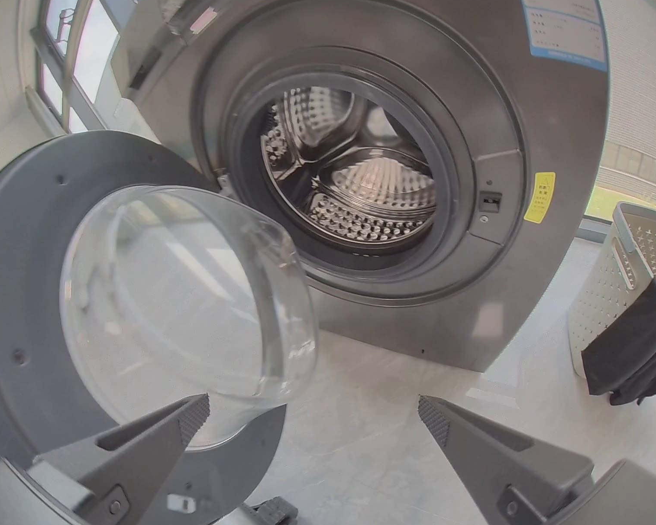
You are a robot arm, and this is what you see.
(1) Which is closest to the camera between the point at [384, 382] and the point at [389, 124]?
Solution: The point at [389, 124] is the nearer one.
(2) At what distance from the camera does the point at [483, 270] appear? Use mm.
Solution: Its depth is about 259 mm.
(3) What's the distance from my viewpoint to the point at [211, 96]? Use mm.
Solution: I'd say 228 mm.
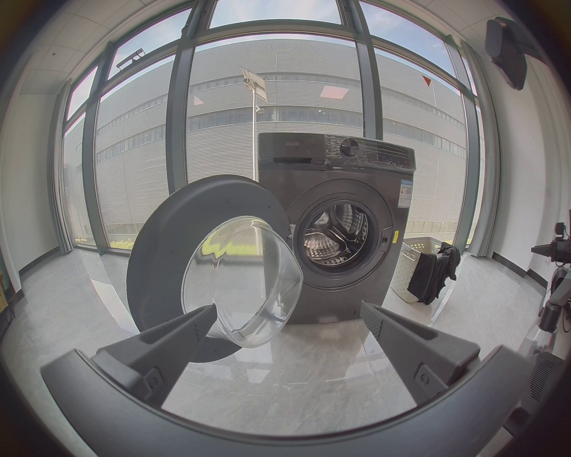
(4) Which is closest to the camera between the point at [420, 233] and the point at [390, 296]?
Solution: The point at [390, 296] is the nearer one.
(5) At what distance from the camera does the point at [287, 251] appear? Use mm.
Solution: Its depth is about 374 mm.
(6) What's the distance from my viewpoint to the door @ [172, 238]? Use mm.
Solution: I'd say 197 mm.
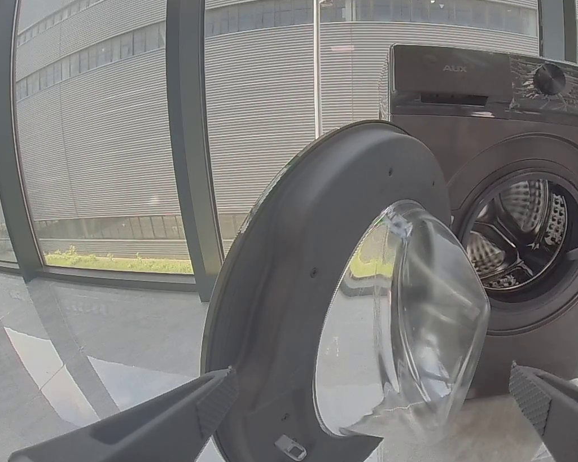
(7) Which is closest to the camera between the point at [452, 27] and the open door @ [332, 300]?
Solution: The open door @ [332, 300] is the nearer one.
(8) At what distance from the camera does the point at [504, 373] appear? Use mm.
Solution: Its depth is about 565 mm.
(9) What's the distance from my viewpoint to the point at [446, 26]? Use mm.
Solution: I'd say 865 mm.
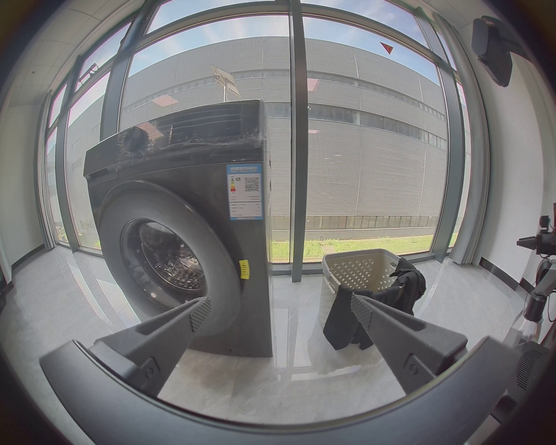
(10) Which is closest to the camera between the point at [254, 163] and the point at [316, 136]?
Solution: The point at [254, 163] is the nearer one.
(11) At what distance from the camera does the point at [169, 101] appear? Use mm.
Solution: Its depth is about 726 mm.
(12) What's the distance from my viewpoint to the point at [289, 184]? Use mm.
Solution: I'd say 911 mm.
